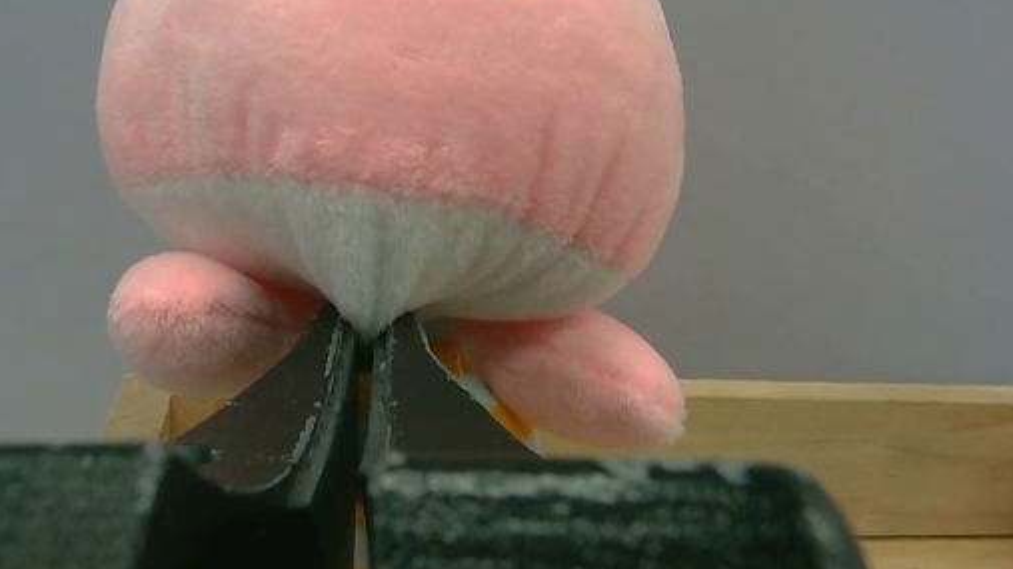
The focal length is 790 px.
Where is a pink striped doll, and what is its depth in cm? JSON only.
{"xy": [390, 76], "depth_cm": 10.8}
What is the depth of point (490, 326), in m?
0.141
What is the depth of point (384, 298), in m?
0.118
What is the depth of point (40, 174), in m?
0.312
